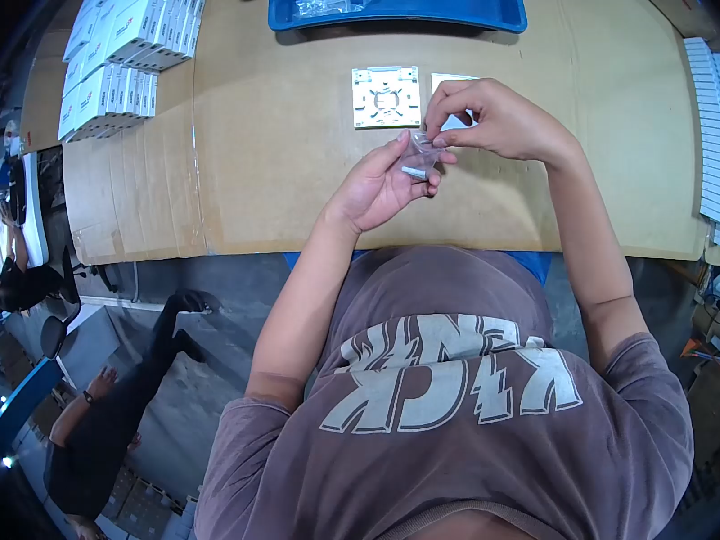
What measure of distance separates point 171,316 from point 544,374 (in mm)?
1487

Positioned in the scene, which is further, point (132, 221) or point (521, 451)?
point (132, 221)

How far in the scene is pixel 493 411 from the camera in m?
0.190

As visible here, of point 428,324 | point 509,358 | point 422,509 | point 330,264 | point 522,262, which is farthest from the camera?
point 522,262

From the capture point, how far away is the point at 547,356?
0.699 ft

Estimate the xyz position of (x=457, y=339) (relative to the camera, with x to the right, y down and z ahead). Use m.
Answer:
(0.093, 0.066, 0.248)

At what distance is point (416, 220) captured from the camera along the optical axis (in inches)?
14.79

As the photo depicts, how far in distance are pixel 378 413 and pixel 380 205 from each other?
0.248 m

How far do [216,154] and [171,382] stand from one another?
2.250m

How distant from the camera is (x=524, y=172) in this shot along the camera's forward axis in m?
0.332

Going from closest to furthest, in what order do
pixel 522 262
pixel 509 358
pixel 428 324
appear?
1. pixel 509 358
2. pixel 428 324
3. pixel 522 262

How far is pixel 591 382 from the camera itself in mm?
175

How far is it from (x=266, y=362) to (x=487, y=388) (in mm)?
285

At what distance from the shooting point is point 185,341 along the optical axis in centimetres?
133.2

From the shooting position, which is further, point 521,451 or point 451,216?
point 451,216

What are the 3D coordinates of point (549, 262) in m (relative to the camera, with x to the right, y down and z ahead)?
(0.359, -0.017, 0.437)

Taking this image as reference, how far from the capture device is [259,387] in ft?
1.069

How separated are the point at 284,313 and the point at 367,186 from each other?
0.634ft

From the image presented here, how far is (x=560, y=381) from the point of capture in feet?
0.614

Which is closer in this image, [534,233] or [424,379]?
[424,379]

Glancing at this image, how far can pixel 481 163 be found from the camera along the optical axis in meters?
0.339

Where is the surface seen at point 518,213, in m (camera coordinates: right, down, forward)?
(0.231, -0.085, 0.355)

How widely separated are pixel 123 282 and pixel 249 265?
1.096 metres
